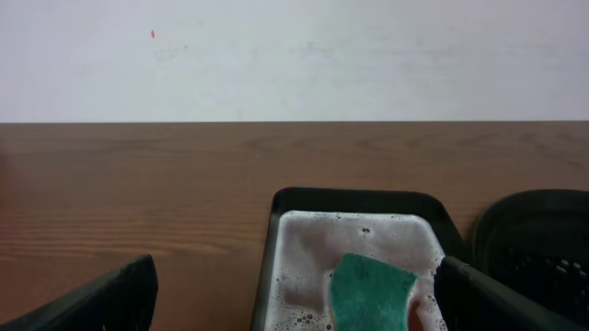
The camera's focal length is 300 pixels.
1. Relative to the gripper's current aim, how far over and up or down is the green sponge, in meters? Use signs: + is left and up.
(-0.061, -0.123)
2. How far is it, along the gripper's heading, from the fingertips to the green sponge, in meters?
0.105
